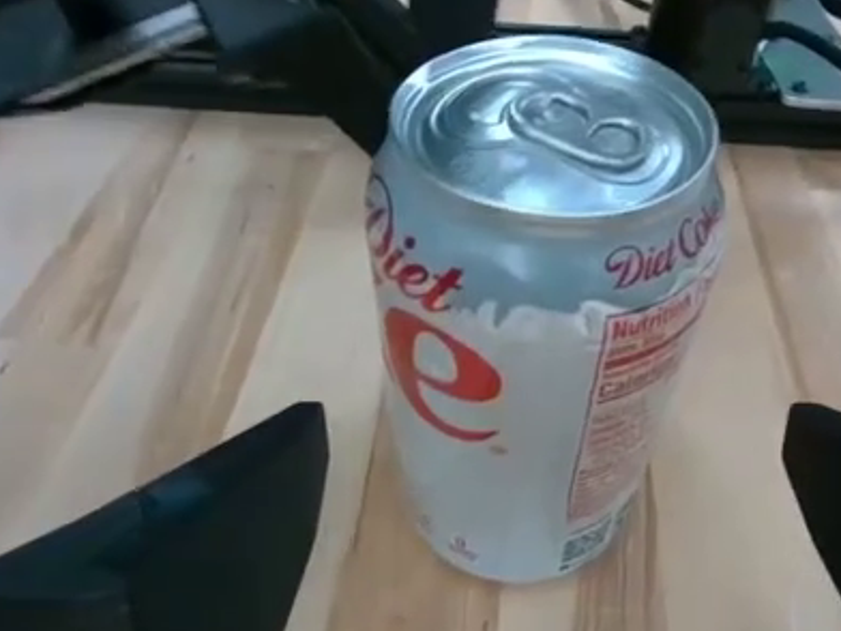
Not the length, the width: how wide is the can at pixel column 546, row 327?
roughly 2.3 inches
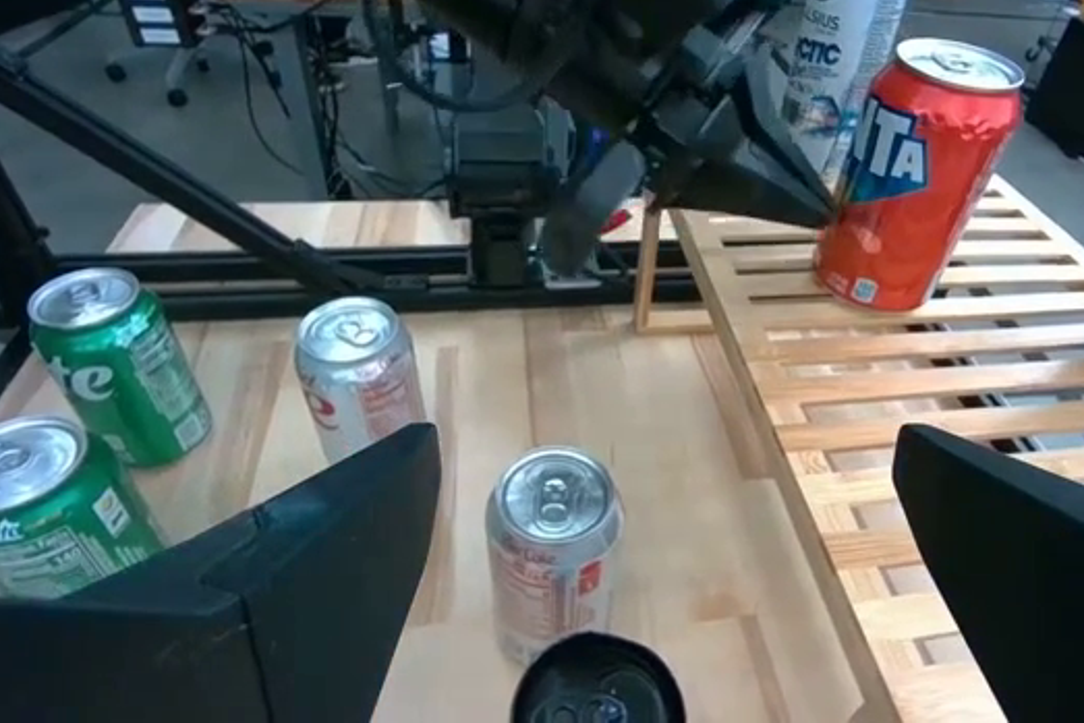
Not the length, the width: how wide is the orange-red soda can at pixel column 915, row 175?
roughly 2.4 inches
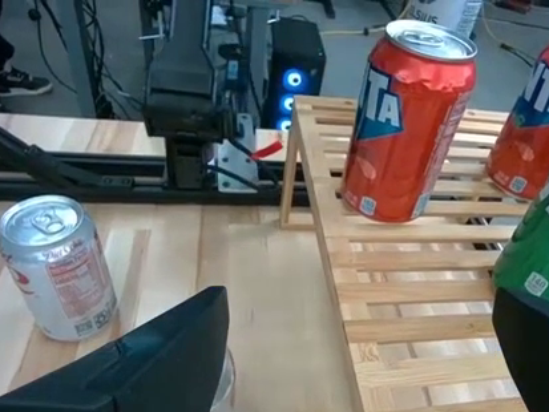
Not the length, the width: how wide is the red can at pixel column 415, row 121?
roughly 2.5 inches
